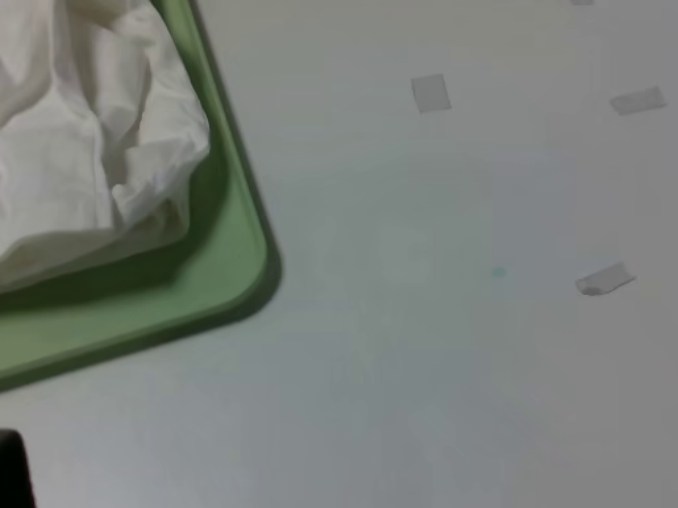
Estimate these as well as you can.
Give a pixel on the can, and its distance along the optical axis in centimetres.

This image doesn't seem to have a can in it.

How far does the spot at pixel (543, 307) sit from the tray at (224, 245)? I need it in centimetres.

About 17.0 centimetres, straight-line.

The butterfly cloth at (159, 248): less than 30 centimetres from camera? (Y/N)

This image doesn't seem to have a butterfly cloth in it.

